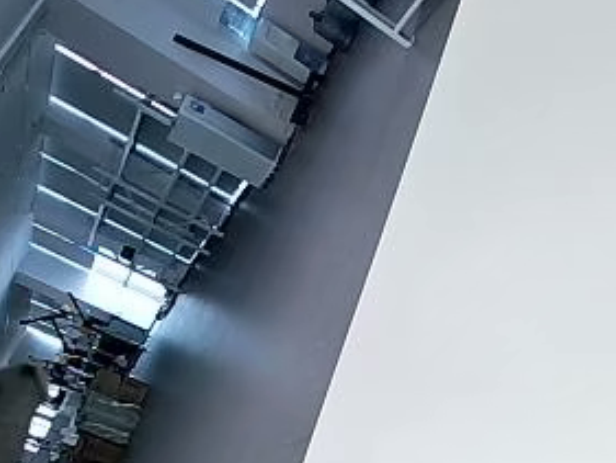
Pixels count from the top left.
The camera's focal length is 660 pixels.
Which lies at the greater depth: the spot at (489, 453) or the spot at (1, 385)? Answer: The spot at (489, 453).
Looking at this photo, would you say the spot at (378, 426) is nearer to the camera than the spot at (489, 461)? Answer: No.
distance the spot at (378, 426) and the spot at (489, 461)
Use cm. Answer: About 16.9 cm.
